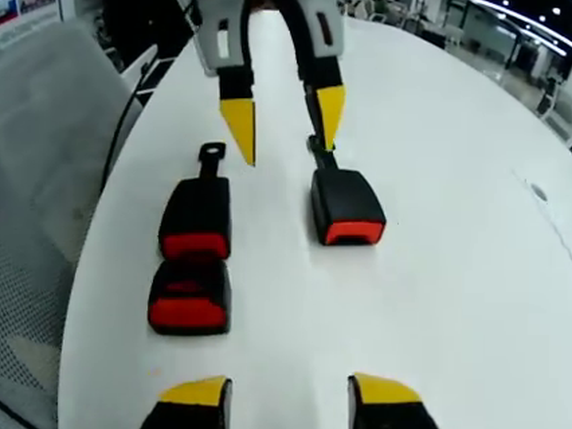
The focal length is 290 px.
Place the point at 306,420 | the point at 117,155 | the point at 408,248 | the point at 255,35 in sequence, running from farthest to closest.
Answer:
the point at 255,35 → the point at 117,155 → the point at 408,248 → the point at 306,420

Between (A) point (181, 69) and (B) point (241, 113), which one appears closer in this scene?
(B) point (241, 113)

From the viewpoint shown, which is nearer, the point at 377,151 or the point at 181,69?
the point at 377,151

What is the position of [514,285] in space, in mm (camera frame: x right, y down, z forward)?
(222, 58, 202)

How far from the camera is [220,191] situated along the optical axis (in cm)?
20.9

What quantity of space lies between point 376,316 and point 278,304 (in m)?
0.068

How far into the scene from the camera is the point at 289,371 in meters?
0.149

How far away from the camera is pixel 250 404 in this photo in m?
0.134

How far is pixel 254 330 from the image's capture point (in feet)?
0.544

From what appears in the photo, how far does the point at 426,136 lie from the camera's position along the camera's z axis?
1.187 feet

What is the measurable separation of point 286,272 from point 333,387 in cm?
8.5

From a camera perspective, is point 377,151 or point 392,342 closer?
point 392,342

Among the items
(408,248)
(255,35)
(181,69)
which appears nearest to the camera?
(408,248)

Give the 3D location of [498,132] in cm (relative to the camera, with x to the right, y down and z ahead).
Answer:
(43.5, -18.7, 45.0)

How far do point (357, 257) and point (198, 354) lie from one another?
134mm

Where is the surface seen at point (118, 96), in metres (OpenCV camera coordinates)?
(-0.226, -0.173, 0.322)

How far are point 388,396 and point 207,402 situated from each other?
0.062 metres

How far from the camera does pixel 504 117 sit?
53.9 centimetres

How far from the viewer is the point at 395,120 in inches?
15.03

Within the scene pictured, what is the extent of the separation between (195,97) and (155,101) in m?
0.064

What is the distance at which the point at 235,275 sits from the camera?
19.2 cm

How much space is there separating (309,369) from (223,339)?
56mm

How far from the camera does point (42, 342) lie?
13.7 centimetres
